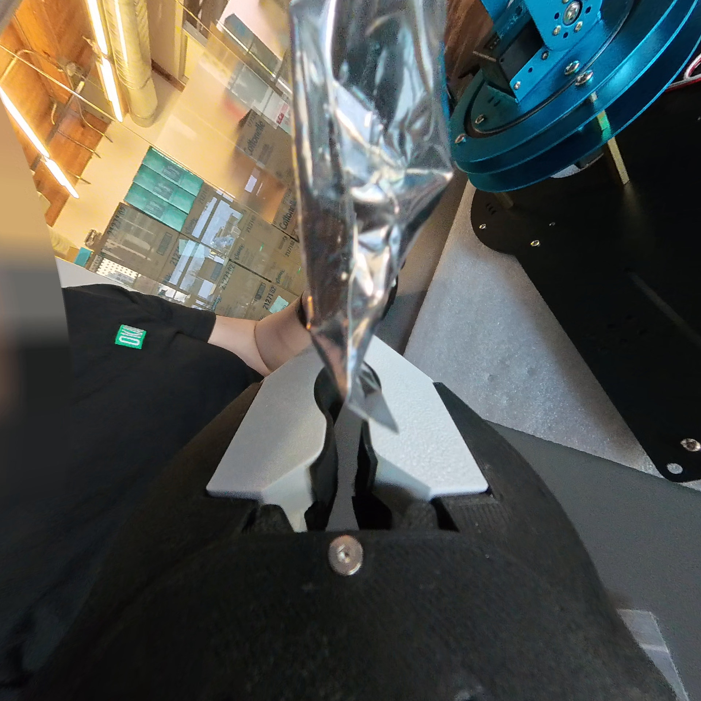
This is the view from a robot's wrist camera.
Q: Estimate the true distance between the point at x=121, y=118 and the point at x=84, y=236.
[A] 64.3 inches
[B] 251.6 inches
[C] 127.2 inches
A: [A]
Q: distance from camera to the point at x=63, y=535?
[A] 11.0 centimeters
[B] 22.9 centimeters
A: [B]
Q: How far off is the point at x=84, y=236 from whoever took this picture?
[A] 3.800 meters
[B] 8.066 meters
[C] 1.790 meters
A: [A]
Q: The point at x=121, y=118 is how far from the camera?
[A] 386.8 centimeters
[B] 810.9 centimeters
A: [A]
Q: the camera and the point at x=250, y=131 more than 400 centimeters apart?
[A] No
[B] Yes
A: [A]
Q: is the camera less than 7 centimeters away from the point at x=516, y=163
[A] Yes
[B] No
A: [B]
